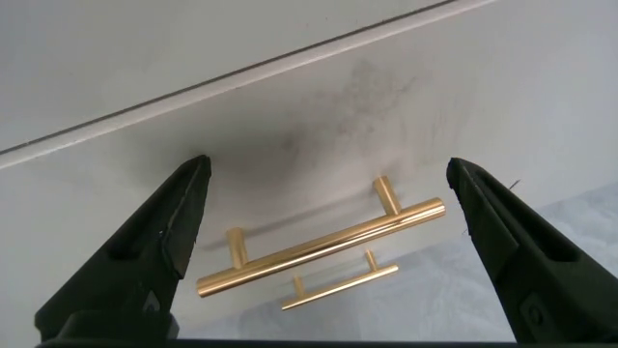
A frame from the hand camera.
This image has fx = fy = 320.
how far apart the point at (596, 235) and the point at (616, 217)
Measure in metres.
0.055 metres

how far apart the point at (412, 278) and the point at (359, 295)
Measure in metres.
0.105 metres

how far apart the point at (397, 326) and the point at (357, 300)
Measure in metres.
0.081 metres

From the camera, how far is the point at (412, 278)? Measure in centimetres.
59.7 centimetres

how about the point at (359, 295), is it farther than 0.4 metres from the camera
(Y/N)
Y

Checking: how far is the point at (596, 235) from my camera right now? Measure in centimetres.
57.9 centimetres

